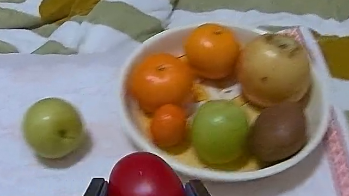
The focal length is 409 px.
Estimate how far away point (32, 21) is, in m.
0.830
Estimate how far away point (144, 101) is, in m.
0.369
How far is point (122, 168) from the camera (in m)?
0.141
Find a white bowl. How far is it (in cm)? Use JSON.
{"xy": [132, 115], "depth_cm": 36.8}
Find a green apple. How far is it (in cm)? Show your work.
Pixel: (51, 127)
Opposite edges: (40, 99), (65, 157)
Apparent span = √((65 − 40)² + (157 − 99)²) = 63 px
Physical span ≈ 5.5 cm
Distance from the camera = focal length × physical span ÷ apparent span = 409 × 5.5 ÷ 63 = 35.7 cm
